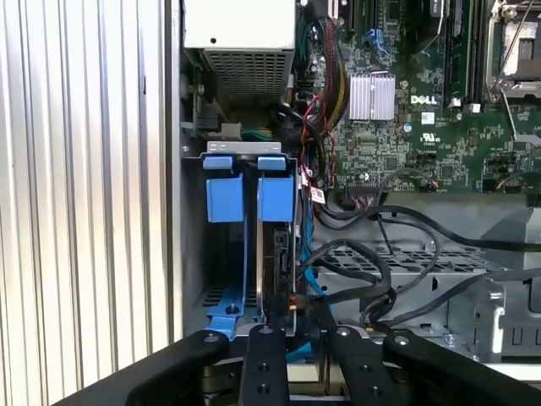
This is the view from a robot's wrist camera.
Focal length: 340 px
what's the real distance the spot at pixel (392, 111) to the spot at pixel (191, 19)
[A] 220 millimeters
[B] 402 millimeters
[A] 220 millimeters
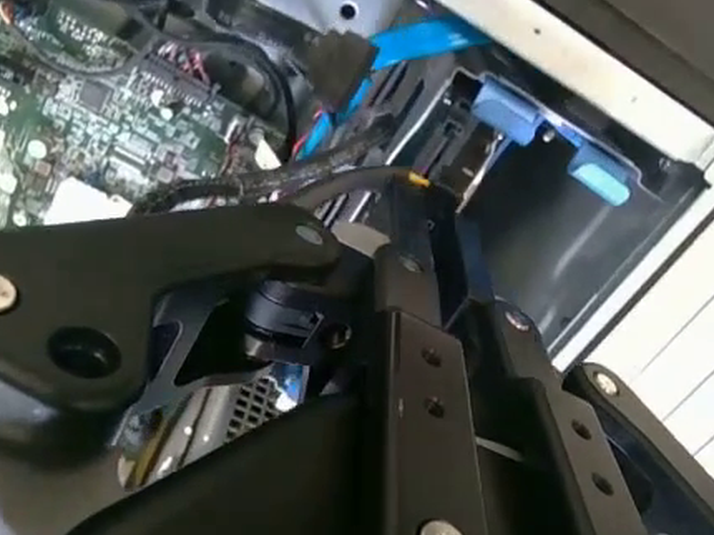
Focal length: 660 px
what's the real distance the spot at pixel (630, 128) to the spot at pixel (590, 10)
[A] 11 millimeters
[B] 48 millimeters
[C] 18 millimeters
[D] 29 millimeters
[D] 29 millimeters
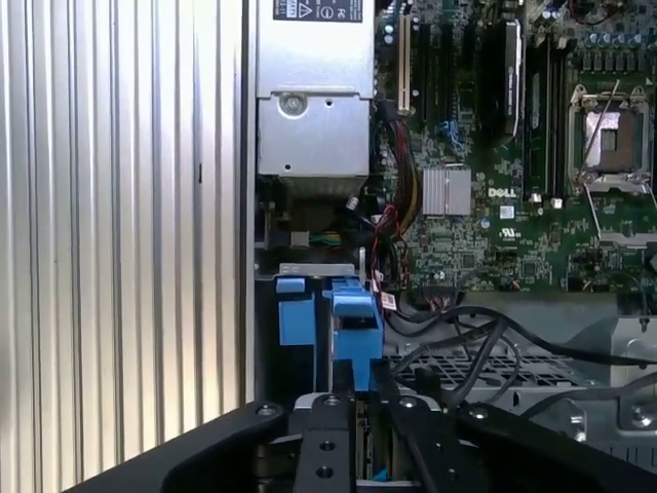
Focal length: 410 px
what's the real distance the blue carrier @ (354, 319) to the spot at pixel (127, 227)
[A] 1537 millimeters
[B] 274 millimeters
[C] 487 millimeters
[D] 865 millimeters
[B] 274 millimeters
